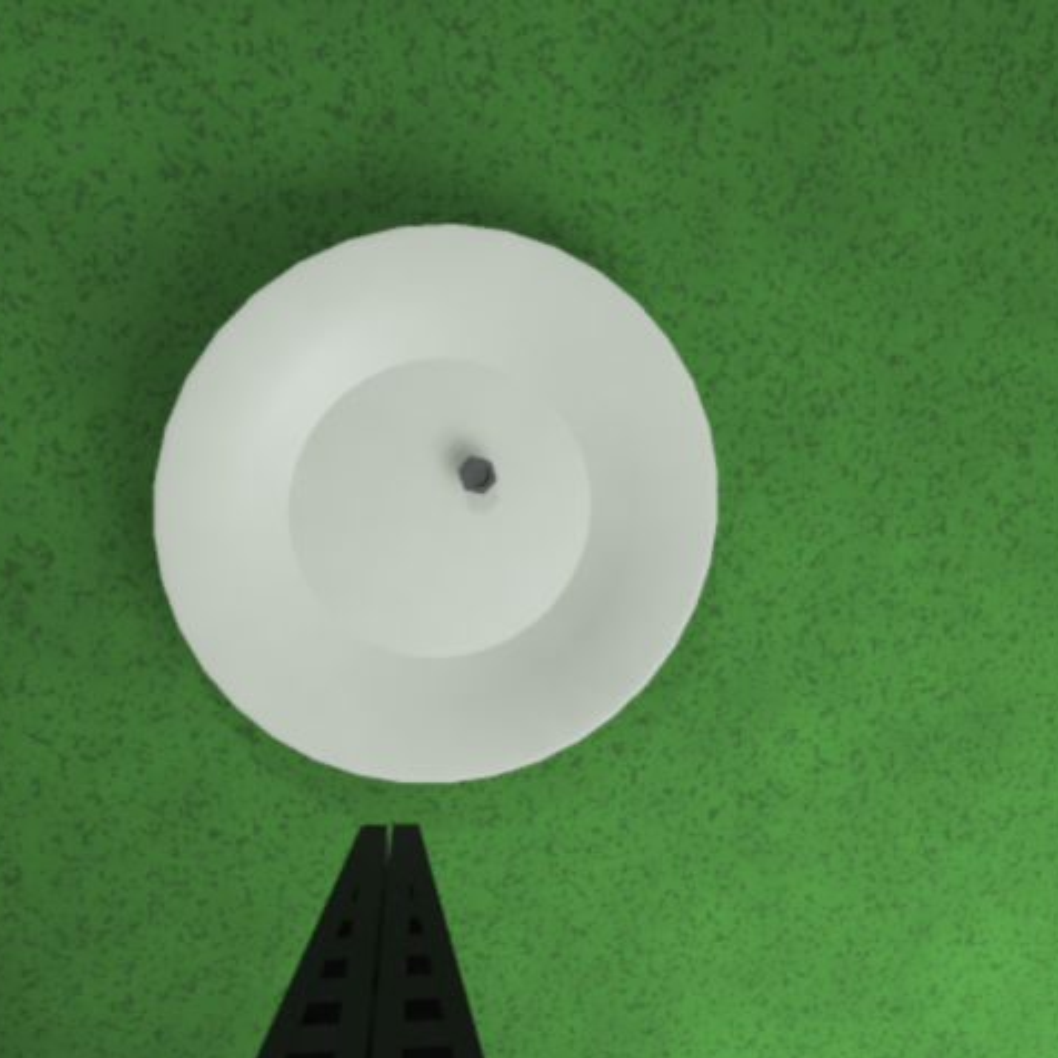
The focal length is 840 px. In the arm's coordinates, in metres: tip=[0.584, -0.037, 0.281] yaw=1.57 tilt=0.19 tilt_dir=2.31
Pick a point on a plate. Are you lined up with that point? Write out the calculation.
Plate: at (378, 523)
Where the gripper would land: (350, 550)
Offset right in the picture ~ 0.011 m
Offset up in the picture ~ 0.010 m
Picture right, in the arm's axes = (cos(yaw), sin(yaw)) = (cos(1.57), sin(1.57)) = (0.001, 1.000)
Picture up, in the arm's axes = (-sin(yaw), cos(yaw)) = (-1.000, 0.001)
Move = offset right * picture right + offset up * picture up = 0.011 * (0.001, 1.000) + 0.010 * (-1.000, 0.001) = (-0.010, 0.011) m
Goal = tip + move = (0.584, -0.037) + (-0.010, 0.011) = (0.574, -0.026) m
Length of the move = sqrt((-0.010)**2 + 0.011**2) = 0.015 m
Lined up (within 0.02 m)? 0.015 < 0.02, so yes
